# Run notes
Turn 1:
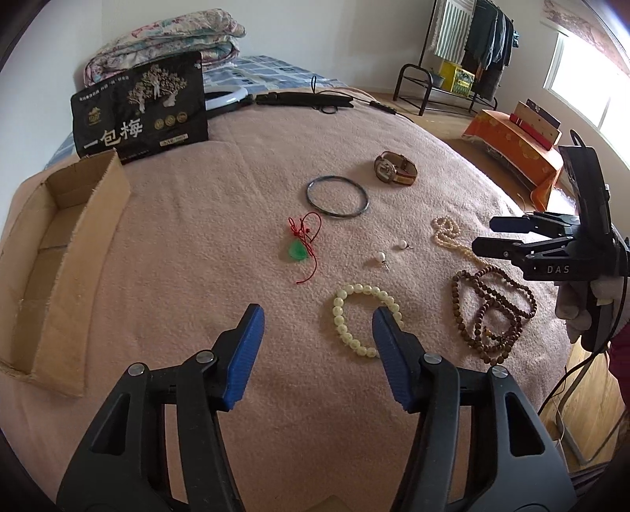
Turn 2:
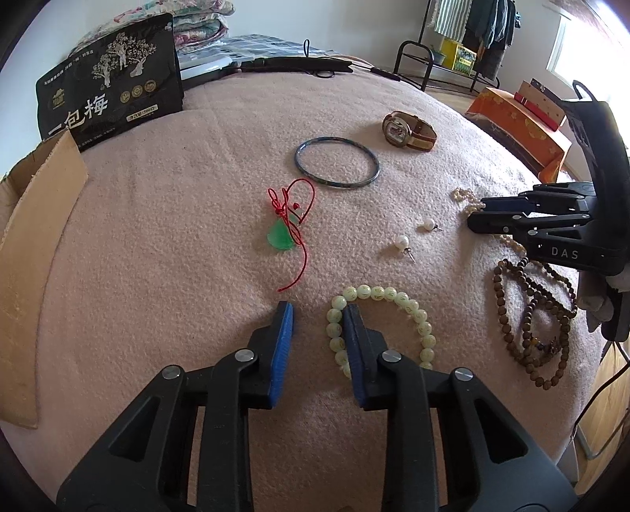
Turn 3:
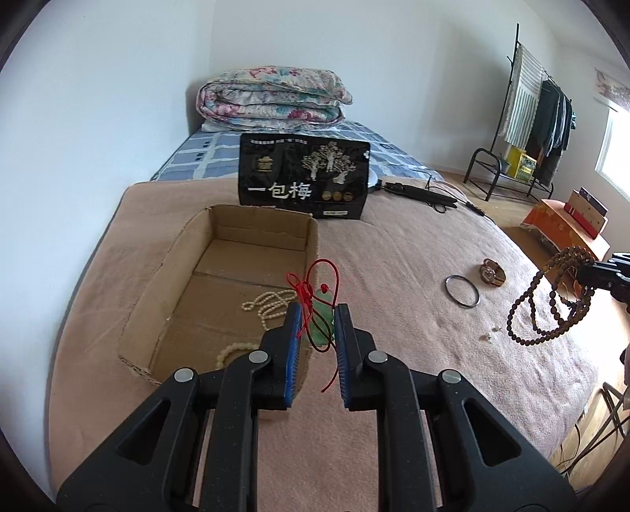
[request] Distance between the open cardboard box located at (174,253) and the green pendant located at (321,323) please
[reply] 0.225 metres
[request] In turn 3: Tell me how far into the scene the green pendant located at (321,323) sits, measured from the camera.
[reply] 0.121 metres
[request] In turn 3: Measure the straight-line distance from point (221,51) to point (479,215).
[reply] 1.601 metres
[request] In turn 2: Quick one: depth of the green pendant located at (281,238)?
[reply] 0.142 metres
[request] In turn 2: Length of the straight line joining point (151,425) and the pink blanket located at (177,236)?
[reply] 0.115 metres
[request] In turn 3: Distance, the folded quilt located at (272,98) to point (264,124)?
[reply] 0.130 metres
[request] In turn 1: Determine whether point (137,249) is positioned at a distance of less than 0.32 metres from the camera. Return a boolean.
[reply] True
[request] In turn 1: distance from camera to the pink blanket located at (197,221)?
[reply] 0.223 metres
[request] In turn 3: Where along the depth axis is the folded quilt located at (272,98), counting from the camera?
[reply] 0.954 metres
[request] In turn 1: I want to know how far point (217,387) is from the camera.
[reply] 0.063 metres
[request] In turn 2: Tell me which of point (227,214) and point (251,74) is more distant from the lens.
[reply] Point (251,74)
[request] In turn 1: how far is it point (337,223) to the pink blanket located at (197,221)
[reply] 0.143 metres
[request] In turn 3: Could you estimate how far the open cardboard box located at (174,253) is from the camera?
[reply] 0.258 metres
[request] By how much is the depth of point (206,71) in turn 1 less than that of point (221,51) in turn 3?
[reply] 0.251 metres
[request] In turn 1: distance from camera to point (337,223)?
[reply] 0.243 metres
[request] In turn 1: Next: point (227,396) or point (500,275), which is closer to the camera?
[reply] Point (227,396)
